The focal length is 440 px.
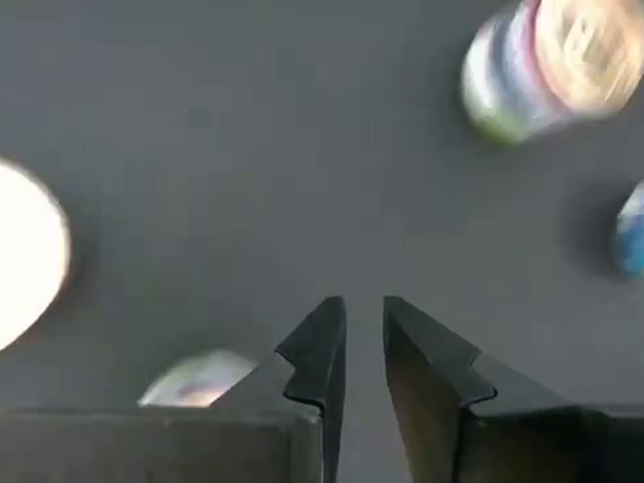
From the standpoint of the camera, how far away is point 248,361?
0.260m

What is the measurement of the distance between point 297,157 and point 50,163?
0.451 feet

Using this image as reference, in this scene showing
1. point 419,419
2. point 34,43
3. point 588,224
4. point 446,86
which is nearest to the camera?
point 419,419

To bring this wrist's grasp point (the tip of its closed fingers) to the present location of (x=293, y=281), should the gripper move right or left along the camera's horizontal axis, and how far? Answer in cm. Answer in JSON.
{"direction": "left", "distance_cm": 2.8}

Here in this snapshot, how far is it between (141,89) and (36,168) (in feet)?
0.231

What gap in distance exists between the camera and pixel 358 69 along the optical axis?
0.292 meters

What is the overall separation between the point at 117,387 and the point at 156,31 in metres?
0.202

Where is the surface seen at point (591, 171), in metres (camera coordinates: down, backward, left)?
(-0.058, -0.358, -0.222)

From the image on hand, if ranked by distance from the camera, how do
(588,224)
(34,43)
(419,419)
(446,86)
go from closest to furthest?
(419,419), (34,43), (446,86), (588,224)

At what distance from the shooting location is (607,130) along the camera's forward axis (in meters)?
0.366

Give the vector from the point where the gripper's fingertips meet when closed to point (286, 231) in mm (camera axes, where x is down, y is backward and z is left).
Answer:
(-26, -162, 32)

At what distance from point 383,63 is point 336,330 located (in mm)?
258

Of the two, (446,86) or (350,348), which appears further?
(446,86)

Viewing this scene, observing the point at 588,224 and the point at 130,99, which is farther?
the point at 588,224

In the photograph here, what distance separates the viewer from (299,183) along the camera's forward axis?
0.276 metres

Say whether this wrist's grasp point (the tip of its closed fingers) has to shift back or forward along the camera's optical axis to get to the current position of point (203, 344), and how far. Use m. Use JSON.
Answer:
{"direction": "forward", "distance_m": 0.143}

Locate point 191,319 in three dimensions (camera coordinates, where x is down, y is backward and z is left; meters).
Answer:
(0.045, -0.250, 0.076)

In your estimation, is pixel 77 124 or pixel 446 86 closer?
pixel 77 124

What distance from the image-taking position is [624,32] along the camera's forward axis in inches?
10.87

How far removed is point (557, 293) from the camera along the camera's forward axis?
0.342 metres

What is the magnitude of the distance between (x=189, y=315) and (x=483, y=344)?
0.682 feet

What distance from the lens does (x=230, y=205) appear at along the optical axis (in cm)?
26.0

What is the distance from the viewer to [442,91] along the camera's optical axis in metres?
0.313

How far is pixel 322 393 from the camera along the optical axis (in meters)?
0.062

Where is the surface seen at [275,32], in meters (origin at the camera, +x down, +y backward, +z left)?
(-0.131, -0.274, 0.029)

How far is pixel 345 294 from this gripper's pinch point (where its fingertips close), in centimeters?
17.4

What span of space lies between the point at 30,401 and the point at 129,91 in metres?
0.174
